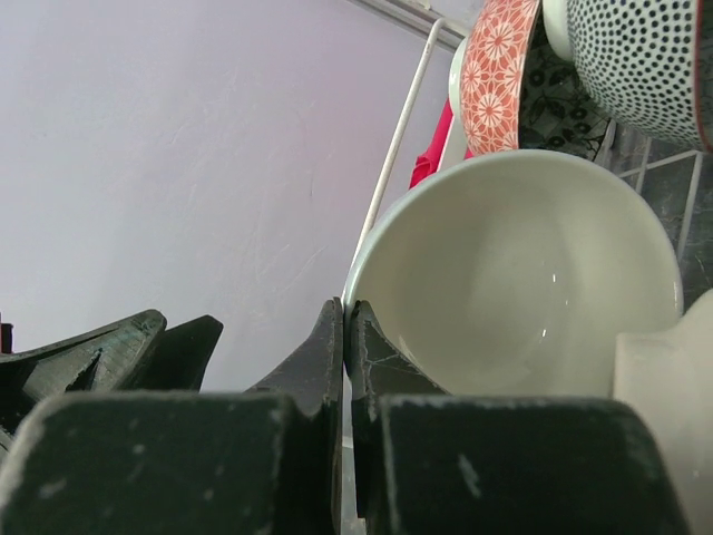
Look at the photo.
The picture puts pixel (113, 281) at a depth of 590 millimetres.
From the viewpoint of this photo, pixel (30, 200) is 560 millimetres away.
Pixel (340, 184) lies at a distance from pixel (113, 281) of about 346 millimetres.
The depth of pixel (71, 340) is 218 millimetres.
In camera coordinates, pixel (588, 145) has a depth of 243 millimetres.
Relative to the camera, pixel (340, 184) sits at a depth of 653 millimetres.
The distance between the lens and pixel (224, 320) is 629 millimetres.
